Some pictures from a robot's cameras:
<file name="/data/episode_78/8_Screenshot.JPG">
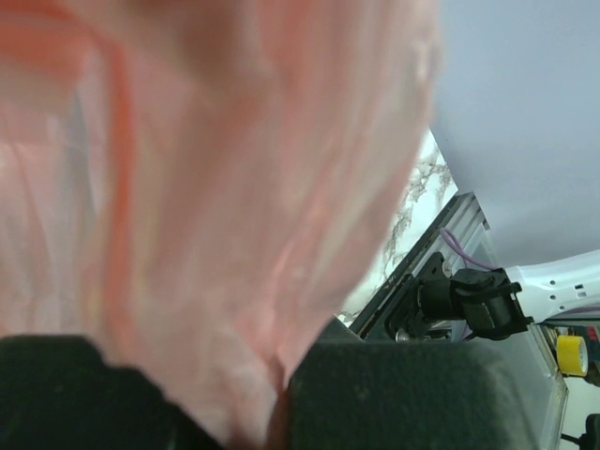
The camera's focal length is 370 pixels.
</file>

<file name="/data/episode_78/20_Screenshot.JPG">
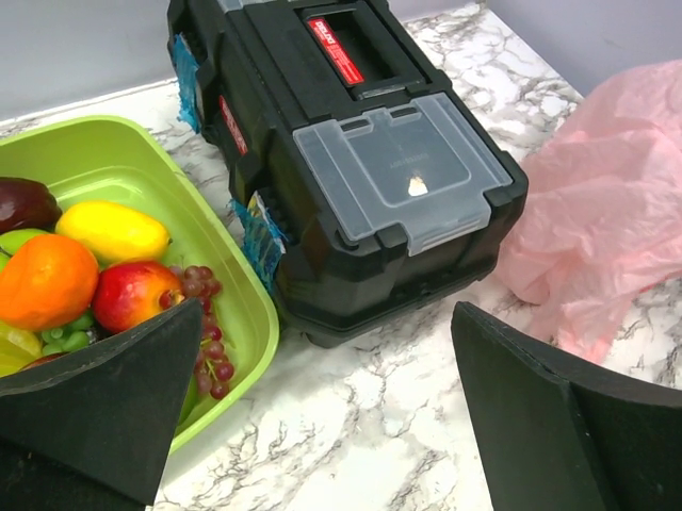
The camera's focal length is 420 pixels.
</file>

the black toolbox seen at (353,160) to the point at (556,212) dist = 196 mm.
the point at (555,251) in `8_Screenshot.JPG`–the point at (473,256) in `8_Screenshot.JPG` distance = 162 mm.
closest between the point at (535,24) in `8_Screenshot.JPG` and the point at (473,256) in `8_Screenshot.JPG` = The point at (535,24) in `8_Screenshot.JPG`.
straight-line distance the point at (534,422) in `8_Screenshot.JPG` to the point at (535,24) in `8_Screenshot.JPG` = 763 mm.
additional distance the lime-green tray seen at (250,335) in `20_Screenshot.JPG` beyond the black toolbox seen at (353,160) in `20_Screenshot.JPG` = 126 mm.
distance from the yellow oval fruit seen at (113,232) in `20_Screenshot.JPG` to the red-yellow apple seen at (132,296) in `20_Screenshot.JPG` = 106 mm.
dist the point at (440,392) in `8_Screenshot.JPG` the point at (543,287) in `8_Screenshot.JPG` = 503 mm.
